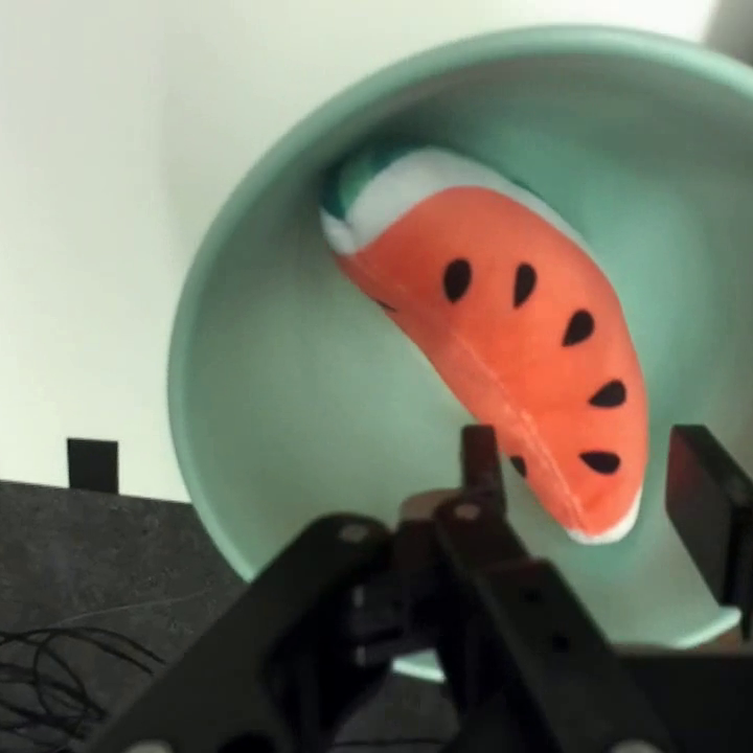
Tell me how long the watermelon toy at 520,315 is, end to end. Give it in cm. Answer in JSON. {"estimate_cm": 10.4}
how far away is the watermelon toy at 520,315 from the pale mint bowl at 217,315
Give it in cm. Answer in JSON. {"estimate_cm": 7.4}
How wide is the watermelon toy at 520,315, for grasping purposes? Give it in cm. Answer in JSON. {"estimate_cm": 5.0}
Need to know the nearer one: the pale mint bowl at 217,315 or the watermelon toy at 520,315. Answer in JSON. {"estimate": "pale mint bowl"}
